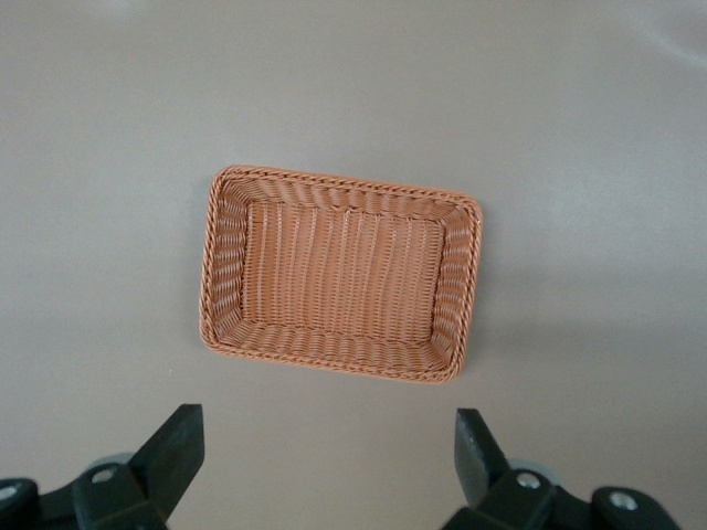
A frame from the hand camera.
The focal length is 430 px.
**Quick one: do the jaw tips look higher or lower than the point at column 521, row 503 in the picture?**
Higher

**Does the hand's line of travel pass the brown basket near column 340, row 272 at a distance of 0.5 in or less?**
Nope

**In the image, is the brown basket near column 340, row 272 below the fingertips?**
Nope

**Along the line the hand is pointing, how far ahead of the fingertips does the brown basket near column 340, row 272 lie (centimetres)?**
About 43.7 cm

